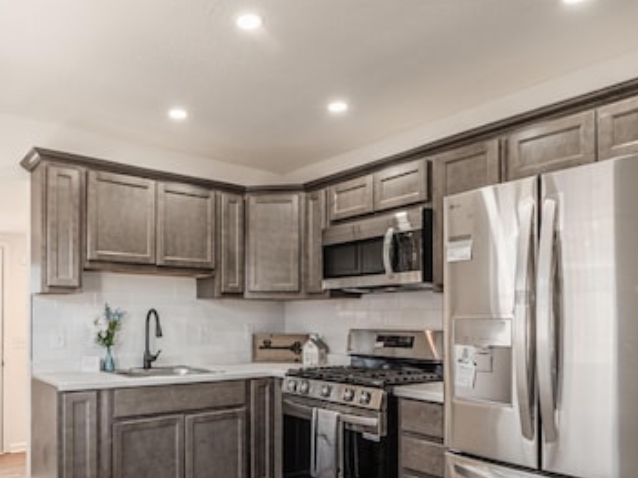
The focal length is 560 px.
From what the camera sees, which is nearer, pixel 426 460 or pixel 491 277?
pixel 491 277

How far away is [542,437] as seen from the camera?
2089 mm

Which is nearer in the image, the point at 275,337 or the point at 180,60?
the point at 180,60

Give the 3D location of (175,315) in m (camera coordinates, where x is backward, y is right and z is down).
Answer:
(-4.08, -1.08, 0.58)

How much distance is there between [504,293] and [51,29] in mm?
2199

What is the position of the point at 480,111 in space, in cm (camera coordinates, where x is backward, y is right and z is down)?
(-358, 93, -73)

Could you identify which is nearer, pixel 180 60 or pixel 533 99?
pixel 180 60

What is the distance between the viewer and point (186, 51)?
2.70 metres

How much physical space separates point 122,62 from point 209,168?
1.71 m

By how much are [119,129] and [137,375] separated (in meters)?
1.64

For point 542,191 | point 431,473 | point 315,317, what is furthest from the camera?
point 315,317

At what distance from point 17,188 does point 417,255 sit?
2564mm

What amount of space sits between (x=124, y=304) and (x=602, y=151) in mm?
2941

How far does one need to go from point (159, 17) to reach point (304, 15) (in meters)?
0.61

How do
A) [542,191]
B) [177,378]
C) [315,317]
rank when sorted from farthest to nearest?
[315,317] > [177,378] > [542,191]

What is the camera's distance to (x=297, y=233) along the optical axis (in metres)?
4.23

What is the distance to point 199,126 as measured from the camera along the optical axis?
3.71 meters

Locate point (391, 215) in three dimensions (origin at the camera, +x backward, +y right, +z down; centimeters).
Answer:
(-358, 43, -13)

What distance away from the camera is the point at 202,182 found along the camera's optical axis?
3.95m

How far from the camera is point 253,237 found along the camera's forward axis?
419 cm

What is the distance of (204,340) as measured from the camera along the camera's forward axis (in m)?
4.20

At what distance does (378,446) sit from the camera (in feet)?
9.42

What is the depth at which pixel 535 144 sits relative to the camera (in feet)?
9.53
